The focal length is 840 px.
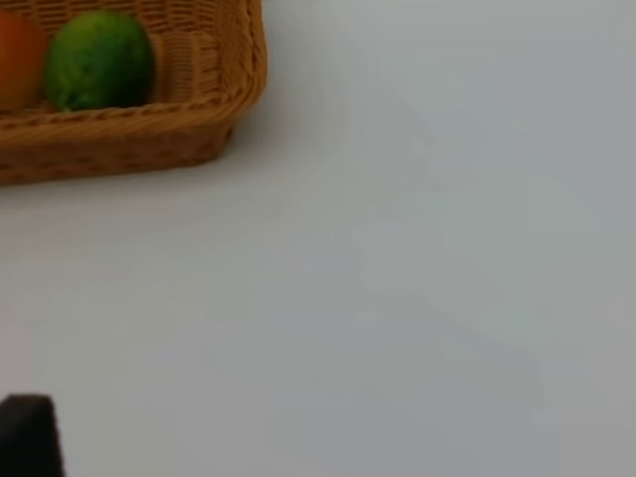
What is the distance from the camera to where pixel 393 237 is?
0.474m

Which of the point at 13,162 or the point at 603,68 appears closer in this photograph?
the point at 13,162

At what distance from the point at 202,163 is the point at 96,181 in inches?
2.54

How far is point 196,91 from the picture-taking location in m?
0.572

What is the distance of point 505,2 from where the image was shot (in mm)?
629

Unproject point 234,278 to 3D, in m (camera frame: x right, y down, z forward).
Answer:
(-0.046, 0.022, 0.461)

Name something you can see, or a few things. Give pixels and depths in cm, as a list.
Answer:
- tan basket (91, 141): 48.4 cm

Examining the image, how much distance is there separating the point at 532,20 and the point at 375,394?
13.34 inches

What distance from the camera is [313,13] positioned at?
633 mm

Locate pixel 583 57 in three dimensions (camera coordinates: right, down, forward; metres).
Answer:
(0.185, -0.126, 0.576)

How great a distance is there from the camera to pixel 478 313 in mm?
434

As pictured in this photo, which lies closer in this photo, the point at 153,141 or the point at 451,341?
the point at 451,341

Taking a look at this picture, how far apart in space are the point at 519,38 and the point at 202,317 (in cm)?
31.6

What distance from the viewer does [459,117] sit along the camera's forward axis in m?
0.541

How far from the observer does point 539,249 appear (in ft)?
1.511

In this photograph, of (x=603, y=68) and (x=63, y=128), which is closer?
(x=63, y=128)

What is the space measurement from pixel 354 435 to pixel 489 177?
19.0cm

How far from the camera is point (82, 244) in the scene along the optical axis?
19.13 inches
